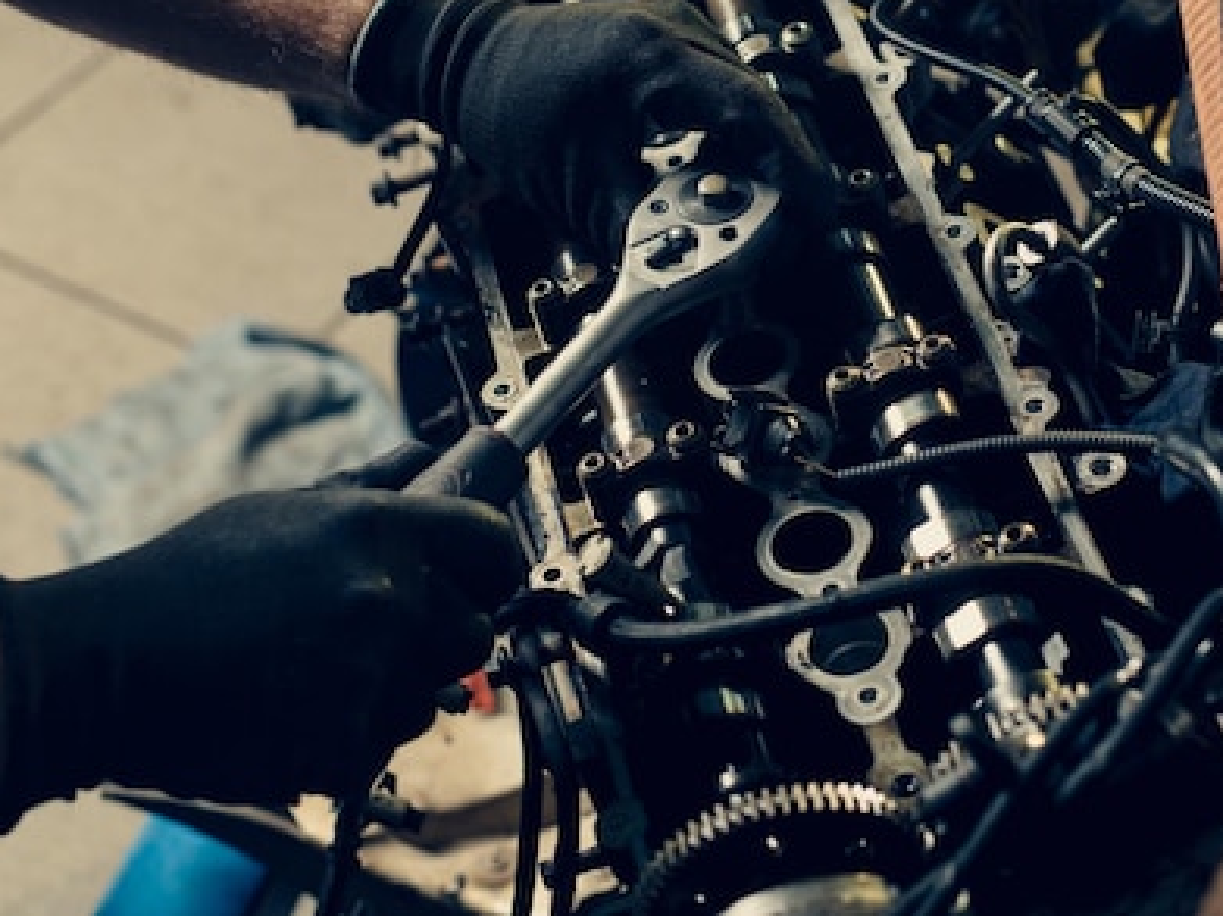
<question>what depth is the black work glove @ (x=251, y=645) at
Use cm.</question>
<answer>I'd say 97.1 cm.</answer>
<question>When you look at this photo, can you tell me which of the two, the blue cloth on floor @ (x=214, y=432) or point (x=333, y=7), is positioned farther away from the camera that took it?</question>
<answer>Looks like the blue cloth on floor @ (x=214, y=432).</answer>
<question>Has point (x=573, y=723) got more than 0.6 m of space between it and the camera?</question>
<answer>yep</answer>
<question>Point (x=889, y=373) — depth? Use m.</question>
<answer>Somewhere near 1.031 m.</answer>
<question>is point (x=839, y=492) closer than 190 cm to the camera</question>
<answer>yep</answer>
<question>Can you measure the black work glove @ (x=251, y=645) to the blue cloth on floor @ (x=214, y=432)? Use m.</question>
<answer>My estimate is 0.733 m.</answer>
